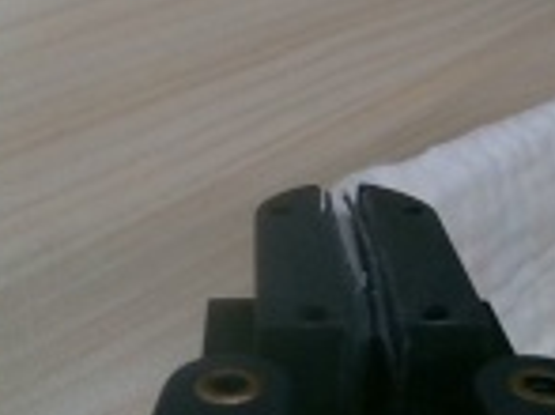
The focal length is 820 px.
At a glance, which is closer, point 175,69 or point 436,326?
point 436,326

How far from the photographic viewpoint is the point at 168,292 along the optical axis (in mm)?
172

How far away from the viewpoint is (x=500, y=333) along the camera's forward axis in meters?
0.081

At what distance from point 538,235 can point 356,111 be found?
0.069 m

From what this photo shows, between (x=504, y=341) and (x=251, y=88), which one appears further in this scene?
(x=251, y=88)

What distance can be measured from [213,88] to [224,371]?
15.1 cm

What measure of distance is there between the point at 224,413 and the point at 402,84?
187 millimetres

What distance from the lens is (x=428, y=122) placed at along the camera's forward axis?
0.235 meters

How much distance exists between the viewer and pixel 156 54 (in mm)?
218

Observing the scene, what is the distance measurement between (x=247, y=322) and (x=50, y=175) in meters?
0.107

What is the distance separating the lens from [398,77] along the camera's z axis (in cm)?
24.4

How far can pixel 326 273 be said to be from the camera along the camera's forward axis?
89 mm

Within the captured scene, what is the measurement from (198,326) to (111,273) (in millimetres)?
21

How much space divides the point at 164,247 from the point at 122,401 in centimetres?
3.8

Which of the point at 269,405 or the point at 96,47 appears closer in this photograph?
the point at 269,405

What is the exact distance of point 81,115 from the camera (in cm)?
19.6

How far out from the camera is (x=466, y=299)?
83 millimetres

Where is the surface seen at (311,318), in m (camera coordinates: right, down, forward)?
(0.003, 0.011, 0.083)

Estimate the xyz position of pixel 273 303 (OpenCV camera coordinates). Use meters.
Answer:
(0.000, 0.010, 0.083)

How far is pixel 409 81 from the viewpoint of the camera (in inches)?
9.62

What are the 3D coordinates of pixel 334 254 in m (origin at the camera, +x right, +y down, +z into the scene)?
(0.006, 0.005, 0.092)
